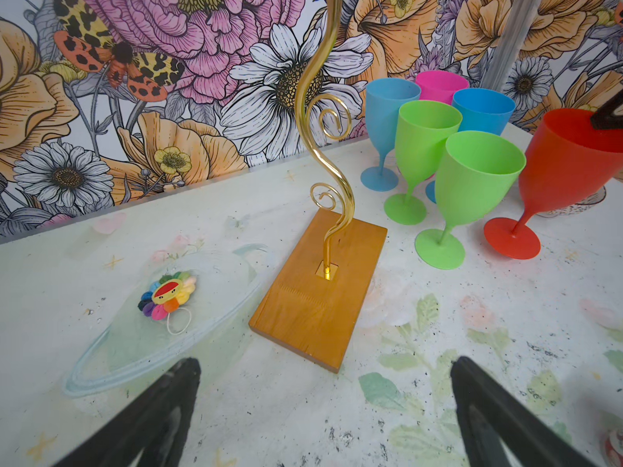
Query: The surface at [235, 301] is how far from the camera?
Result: 37.5 centimetres
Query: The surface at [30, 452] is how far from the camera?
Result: 28.5 centimetres
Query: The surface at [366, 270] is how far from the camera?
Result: 36.8 centimetres
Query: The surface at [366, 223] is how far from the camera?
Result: 42.3 centimetres
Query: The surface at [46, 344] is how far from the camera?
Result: 35.4 centimetres
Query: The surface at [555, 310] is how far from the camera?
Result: 33.3 centimetres
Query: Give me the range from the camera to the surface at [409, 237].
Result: 42.5 centimetres
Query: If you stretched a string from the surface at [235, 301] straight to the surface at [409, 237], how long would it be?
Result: 28.3 centimetres
